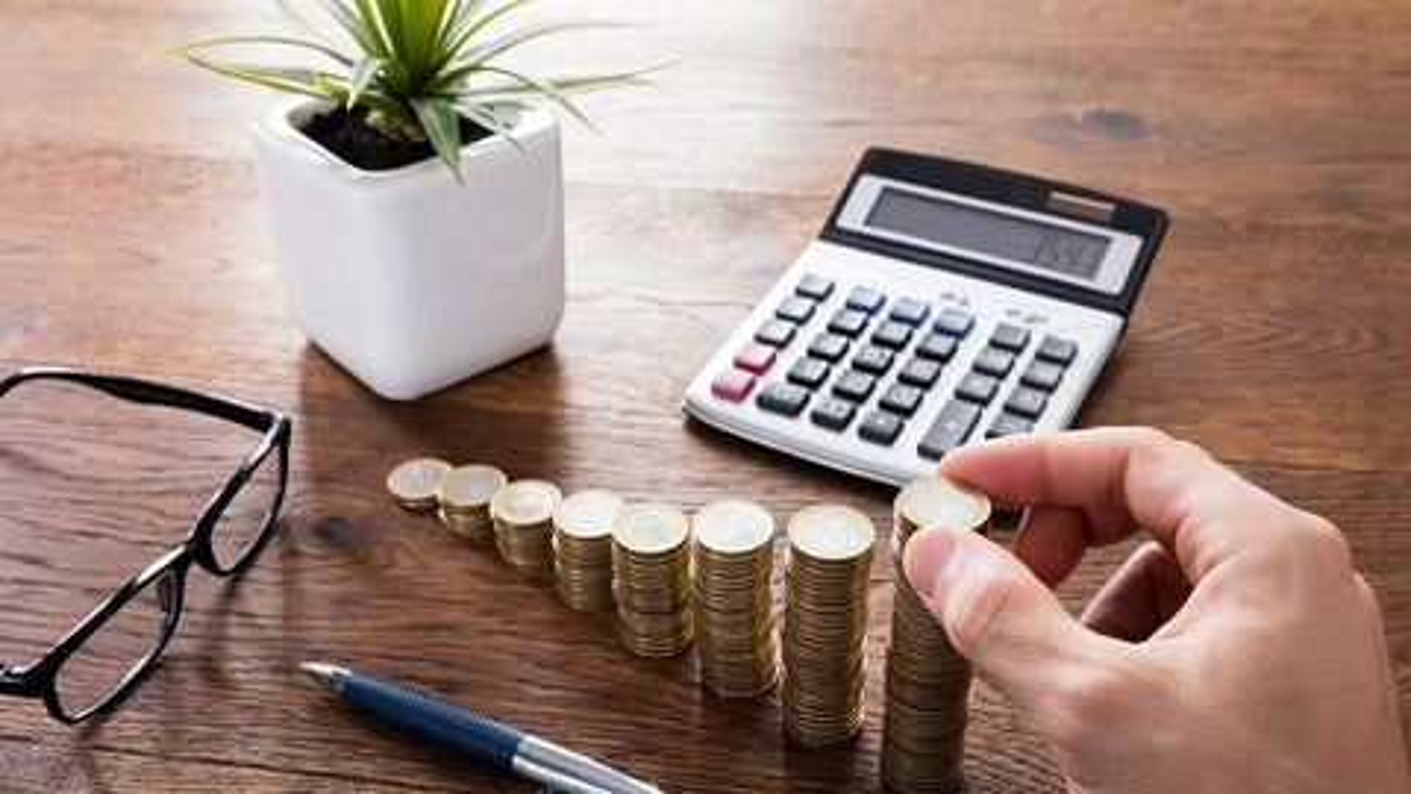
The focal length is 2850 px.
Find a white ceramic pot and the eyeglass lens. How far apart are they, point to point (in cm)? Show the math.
White ceramic pot: pixel (418, 251), depth ~ 94.3 cm
Eyeglass lens: pixel (119, 648), depth ~ 88.2 cm
Difference in the image plane ~ 15.3 cm
Depth difference = 94.3 - 88.2 = 6.1 cm
Total distance = sqrt(difference in the image plane**2 + depth difference**2) = sqrt(15.3**2 + 6.1**2) = 16.5 cm
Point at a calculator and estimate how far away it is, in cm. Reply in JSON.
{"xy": [930, 319], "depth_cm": 99.6}
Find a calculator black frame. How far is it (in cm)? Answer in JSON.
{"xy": [1003, 195], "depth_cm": 104.2}
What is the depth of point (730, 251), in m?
1.07
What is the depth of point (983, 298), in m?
1.01
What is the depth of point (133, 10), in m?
1.28
